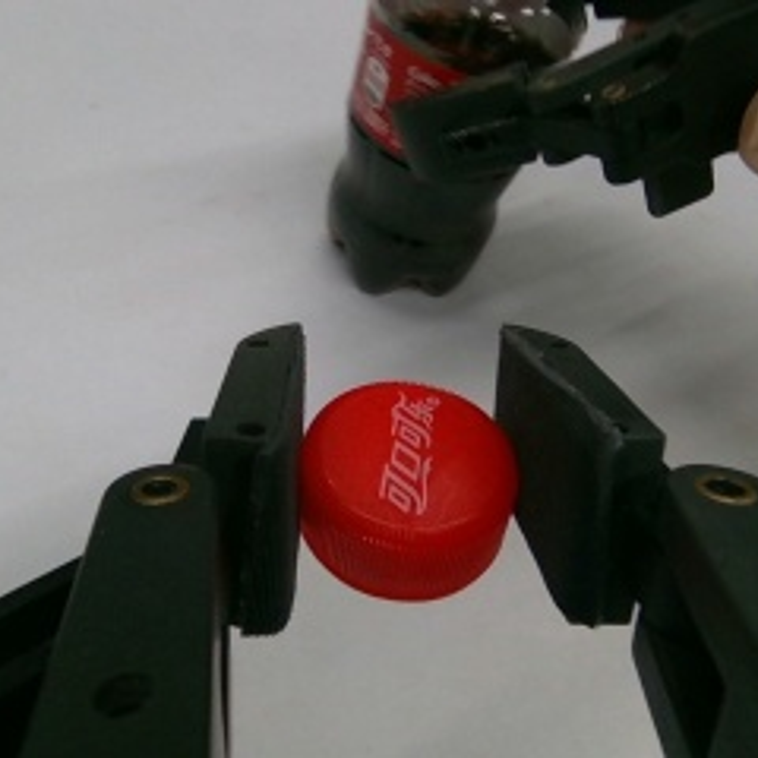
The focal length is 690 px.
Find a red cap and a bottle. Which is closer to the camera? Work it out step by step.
Red cap: at (409, 491), depth ≈ 8.8 cm
Bottle: at (402, 219), depth ≈ 22.9 cm
Compare the depths: 8.8 < 22.9
Answer: red cap
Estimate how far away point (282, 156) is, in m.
0.294
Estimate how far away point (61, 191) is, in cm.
26.3
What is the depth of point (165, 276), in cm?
24.9
